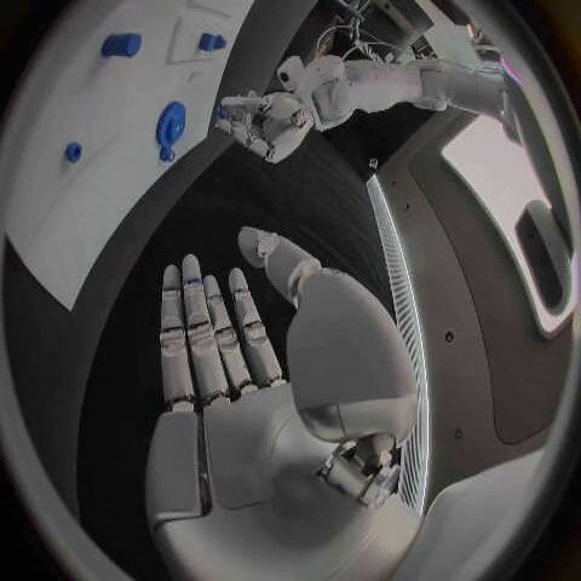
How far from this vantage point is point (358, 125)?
2147 millimetres

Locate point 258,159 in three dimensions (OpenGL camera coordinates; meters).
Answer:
(-0.212, 0.813, -1.097)

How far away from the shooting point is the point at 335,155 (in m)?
2.198

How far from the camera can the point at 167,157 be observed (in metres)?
0.188

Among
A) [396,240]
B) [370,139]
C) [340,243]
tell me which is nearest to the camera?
[340,243]

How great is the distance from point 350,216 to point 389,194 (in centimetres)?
120.6

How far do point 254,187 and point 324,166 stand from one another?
1.218m

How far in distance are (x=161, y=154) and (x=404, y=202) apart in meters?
2.541

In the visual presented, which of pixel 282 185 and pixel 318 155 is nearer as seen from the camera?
pixel 282 185

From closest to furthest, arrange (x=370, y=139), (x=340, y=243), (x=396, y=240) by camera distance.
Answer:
(x=340, y=243)
(x=396, y=240)
(x=370, y=139)

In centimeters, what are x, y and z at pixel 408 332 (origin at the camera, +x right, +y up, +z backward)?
(111.6, -31.0, -121.3)

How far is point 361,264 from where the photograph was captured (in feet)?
4.496

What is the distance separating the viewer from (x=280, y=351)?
2.241 feet

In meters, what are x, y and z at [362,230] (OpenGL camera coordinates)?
(0.870, 0.538, -1.680)

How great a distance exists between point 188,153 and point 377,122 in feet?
10.659

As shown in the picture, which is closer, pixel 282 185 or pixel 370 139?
pixel 282 185

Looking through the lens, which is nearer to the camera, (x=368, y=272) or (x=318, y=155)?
(x=368, y=272)

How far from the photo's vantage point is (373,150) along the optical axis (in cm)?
236.9

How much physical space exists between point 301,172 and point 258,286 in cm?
110.4

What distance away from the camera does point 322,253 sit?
1.112 meters

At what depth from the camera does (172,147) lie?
0.673ft

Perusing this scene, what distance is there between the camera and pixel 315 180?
4.794 feet

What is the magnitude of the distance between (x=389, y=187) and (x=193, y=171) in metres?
2.859
